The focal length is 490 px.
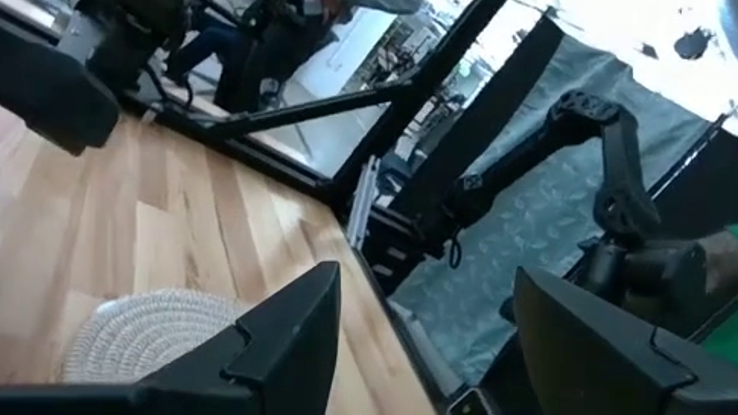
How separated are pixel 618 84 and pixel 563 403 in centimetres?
255.4

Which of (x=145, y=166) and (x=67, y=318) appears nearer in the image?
(x=67, y=318)

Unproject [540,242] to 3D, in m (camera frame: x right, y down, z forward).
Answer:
(0.862, 0.175, 2.429)

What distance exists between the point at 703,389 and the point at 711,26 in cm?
433.2

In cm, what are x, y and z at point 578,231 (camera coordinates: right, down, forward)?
(99.9, 11.6, 229.4)

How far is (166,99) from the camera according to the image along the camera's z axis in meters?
0.655

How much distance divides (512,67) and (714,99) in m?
1.897

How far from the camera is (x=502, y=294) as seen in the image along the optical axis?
98.74 inches

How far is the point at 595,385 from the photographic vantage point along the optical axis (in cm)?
7.2

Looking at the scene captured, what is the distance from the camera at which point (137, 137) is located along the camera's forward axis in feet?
1.898

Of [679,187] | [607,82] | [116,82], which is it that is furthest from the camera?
[607,82]

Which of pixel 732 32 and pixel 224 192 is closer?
pixel 224 192

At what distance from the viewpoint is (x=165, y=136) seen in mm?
631

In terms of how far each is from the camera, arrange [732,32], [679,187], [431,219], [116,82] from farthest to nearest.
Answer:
[732,32], [679,187], [431,219], [116,82]

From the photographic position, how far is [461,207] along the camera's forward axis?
93.2 centimetres

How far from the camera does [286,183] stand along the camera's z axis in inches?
30.42

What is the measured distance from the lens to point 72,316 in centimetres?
32.6

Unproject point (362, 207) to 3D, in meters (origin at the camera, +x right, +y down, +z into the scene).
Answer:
(-0.008, 0.000, 0.771)

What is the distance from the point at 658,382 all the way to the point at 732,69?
4280 mm

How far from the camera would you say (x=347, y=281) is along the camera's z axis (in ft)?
2.072

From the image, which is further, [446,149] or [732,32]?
[732,32]

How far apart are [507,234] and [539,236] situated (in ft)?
0.618

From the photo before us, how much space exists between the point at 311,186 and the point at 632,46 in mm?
3751
